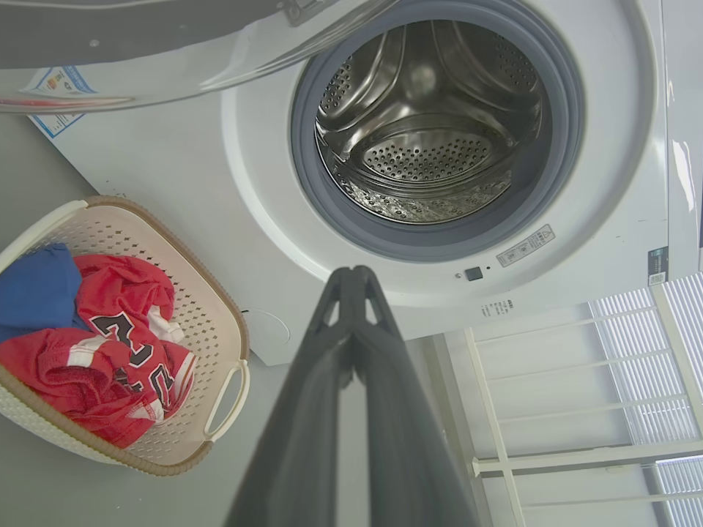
Of point (x=539, y=475) and point (x=472, y=22), the camera is closer to point (x=472, y=22).
The estimated depth of point (x=102, y=37) from the camera is 0.244 metres.
The camera is separated from point (x=23, y=356) by 0.369 metres.
The estimated depth of point (x=475, y=96) from the camera is 0.706 metres.
Point (x=20, y=184) sits 0.476 metres from the camera.
The direct distance between point (x=102, y=37) and point (x=23, y=356) works out to 0.323 metres.
Point (x=20, y=184) and point (x=539, y=475) are 2.255 metres apart.
